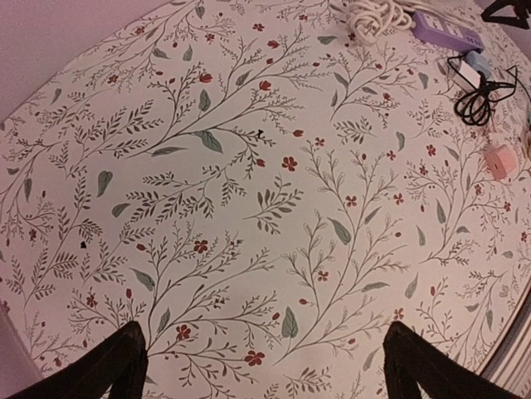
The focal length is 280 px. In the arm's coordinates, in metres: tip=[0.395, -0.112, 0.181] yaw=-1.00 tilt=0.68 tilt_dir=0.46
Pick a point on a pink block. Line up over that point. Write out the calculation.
Pink block: pixel (500, 158)
Spot straight below the gripper: (248, 293)
Gap right in the image ≈ 0.360 m
Gap up in the image ≈ 0.157 m
Image right, in the arm's axes = (cos(yaw), sin(yaw)) = (cos(-1.00), sin(-1.00)) = (0.540, -0.841)
Image up, in the arm's axes = (-sin(yaw), cos(yaw)) = (0.841, 0.540)
Move = gap right × image right + gap up × image up = 0.360 × (0.540, -0.841) + 0.157 × (0.841, 0.540) = (0.326, -0.218) m
Target = tip + move = (0.395, -0.112) + (0.326, -0.218) = (0.721, -0.330) m
Distance to move = √(0.326² + (-0.218)²) = 0.392 m
Already lined up (within 0.02 m)? 0.392 ≥ 0.02, so no
